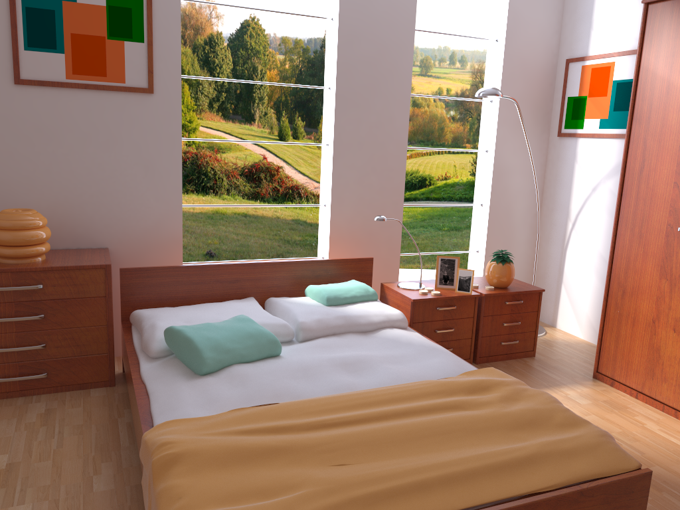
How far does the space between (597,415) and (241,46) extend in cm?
415

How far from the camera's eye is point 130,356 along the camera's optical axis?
8.43 feet

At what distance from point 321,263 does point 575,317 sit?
6.10 feet

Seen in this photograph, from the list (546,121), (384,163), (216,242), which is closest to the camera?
(384,163)

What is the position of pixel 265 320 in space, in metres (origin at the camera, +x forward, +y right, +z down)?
(2.83, -0.36, 0.31)

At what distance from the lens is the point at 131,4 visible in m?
2.97

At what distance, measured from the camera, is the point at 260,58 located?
5332 mm

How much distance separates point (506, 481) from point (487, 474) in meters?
0.05

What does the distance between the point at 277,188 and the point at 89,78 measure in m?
2.75

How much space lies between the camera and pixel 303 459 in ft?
5.68

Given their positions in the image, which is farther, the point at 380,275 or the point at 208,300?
the point at 380,275

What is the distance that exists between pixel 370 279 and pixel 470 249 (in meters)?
1.10

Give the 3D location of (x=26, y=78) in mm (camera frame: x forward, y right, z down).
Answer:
(2860, -1520, -856)

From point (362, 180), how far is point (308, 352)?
141cm

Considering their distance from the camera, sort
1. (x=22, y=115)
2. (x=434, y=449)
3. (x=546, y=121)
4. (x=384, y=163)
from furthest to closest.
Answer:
1. (x=546, y=121)
2. (x=384, y=163)
3. (x=22, y=115)
4. (x=434, y=449)

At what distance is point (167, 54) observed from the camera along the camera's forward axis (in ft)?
10.1

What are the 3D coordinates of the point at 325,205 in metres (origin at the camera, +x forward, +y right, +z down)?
(3.69, -0.09, -0.31)

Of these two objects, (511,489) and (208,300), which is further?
(208,300)

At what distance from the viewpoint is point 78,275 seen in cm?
275

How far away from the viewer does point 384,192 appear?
375cm

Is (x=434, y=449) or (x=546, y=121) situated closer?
(x=434, y=449)

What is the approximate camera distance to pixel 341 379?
7.67 ft

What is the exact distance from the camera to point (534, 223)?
429cm
